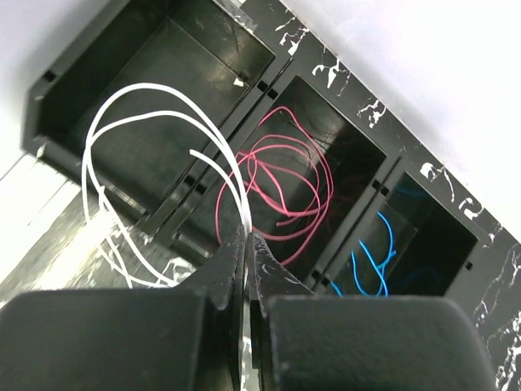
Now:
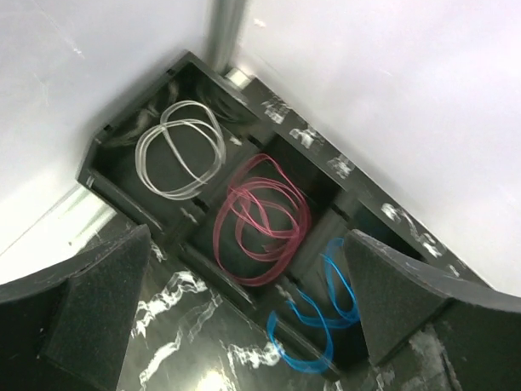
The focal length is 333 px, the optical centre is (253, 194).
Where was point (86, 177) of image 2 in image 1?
[33, 146]
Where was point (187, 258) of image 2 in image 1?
[181, 247]
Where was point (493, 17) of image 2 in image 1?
out of view
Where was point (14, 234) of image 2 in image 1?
out of view
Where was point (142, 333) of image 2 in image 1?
hidden
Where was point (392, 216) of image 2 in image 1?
[431, 176]
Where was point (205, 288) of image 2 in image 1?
hidden
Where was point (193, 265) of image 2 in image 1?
[188, 254]
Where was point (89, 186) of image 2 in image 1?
[40, 156]
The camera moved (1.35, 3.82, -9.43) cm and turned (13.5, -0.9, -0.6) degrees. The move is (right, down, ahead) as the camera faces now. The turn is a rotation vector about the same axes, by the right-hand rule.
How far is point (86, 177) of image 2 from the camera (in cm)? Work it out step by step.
Same point in image 1: (33, 146)
Lens distortion: small
Without the rotation = (33, 146) rotated by (-13.5, 0.9, 0.6) degrees = (42, 223)
Disparity in y = 223 - 177 = 46 px
Pixels from centre = 223 - 194 = 29 px
Depth = (focal length * move down - pixels from centre * move ahead) / disparity = (333 * 3.82 - 29 * (-9.43)) / 46 = (1272.06 - (-273.47)) / 46 = 1545.53 / 46 = 33.6 cm
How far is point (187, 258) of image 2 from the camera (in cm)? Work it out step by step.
Same point in image 1: (181, 247)
Lens distortion: small
Without the rotation = (181, 247) rotated by (-13.5, 0.9, 0.6) degrees = (181, 331)
Disparity in y = 331 - 258 = 73 px
Pixels from centre = 331 - 194 = 137 px
Depth = (focal length * move down - pixels from centre * move ahead) / disparity = (333 * 3.82 - 137 * (-9.43)) / 73 = (1272.06 - (-1291.91)) / 73 = 2563.97 / 73 = 35.1 cm
